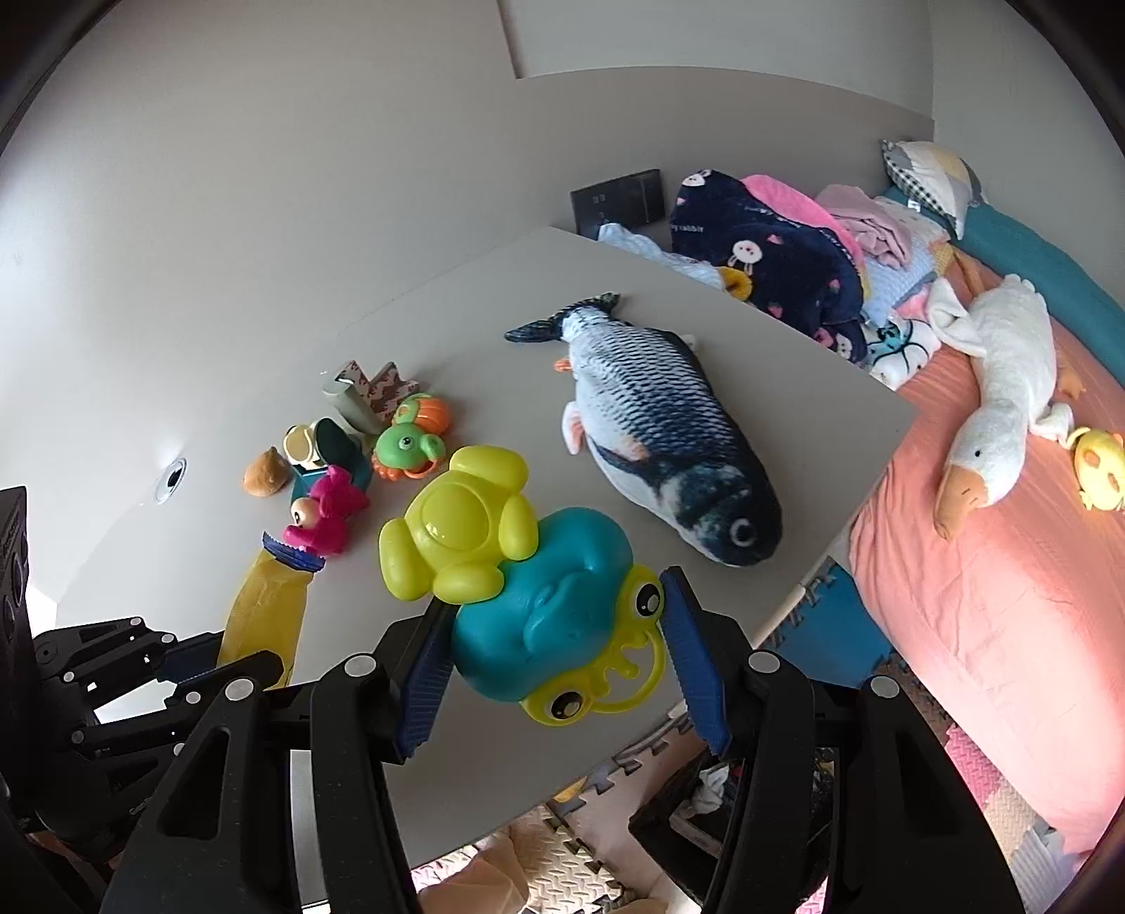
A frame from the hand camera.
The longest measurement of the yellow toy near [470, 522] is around 4.3 cm.
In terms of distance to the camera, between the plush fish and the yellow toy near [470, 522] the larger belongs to the plush fish.
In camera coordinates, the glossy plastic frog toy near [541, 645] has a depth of 8.9 cm.
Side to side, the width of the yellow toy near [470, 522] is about 2.5 cm.
